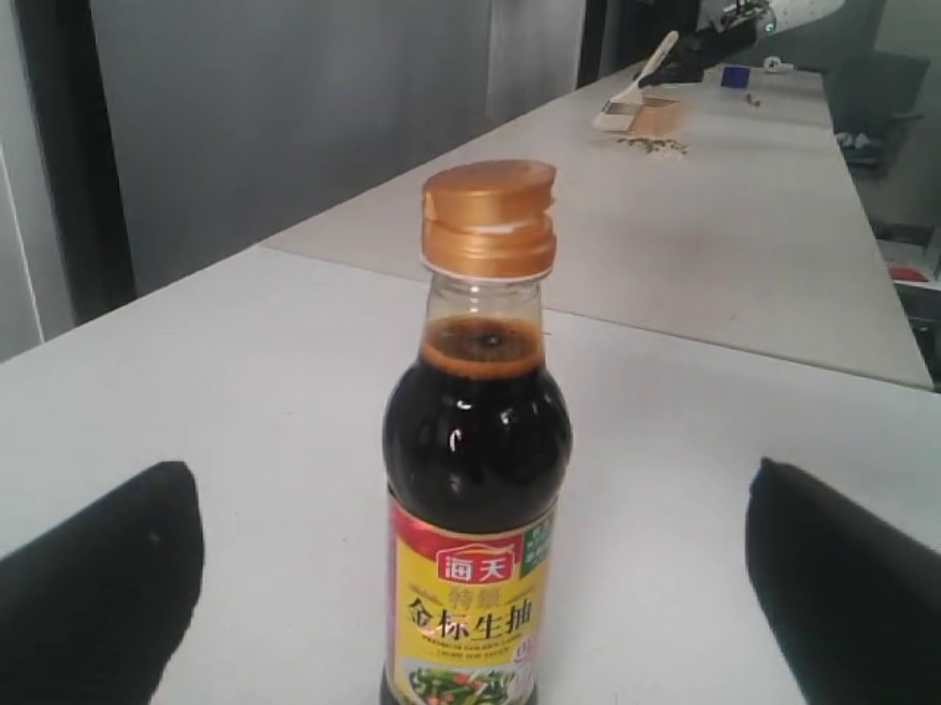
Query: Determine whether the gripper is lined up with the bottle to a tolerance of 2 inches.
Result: yes
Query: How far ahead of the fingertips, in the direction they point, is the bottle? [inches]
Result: roughly 3.7 inches
